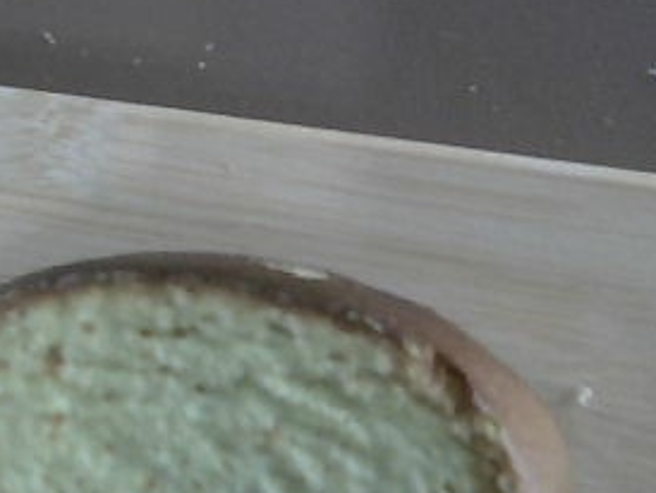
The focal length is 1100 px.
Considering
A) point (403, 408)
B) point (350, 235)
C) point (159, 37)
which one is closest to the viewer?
point (403, 408)

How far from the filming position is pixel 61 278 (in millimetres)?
171

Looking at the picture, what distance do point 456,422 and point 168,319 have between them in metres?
0.044

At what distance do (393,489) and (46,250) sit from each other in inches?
2.99

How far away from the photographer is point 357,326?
6.16 inches

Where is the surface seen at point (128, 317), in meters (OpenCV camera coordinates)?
(-0.029, 0.010, 0.165)

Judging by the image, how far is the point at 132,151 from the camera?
0.620 feet

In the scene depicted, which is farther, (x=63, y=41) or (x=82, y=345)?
(x=63, y=41)

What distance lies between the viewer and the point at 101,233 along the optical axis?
0.623 feet

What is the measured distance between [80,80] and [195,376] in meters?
0.071

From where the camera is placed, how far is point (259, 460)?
0.160m

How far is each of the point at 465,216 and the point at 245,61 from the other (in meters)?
0.052

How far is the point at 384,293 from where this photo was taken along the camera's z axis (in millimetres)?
167

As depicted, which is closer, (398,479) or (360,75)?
(398,479)

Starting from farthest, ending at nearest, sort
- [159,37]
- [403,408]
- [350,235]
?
[159,37]
[350,235]
[403,408]

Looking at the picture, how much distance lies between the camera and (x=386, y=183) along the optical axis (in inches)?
7.03

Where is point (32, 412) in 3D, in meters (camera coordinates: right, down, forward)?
(-0.044, 0.025, 0.169)

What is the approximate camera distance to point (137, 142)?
189 millimetres

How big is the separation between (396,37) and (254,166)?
1.35 inches

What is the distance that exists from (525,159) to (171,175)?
0.059 metres

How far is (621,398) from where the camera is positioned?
0.557ft

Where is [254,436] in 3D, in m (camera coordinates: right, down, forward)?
(-0.010, 0.027, 0.160)

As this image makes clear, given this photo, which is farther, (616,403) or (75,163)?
(75,163)
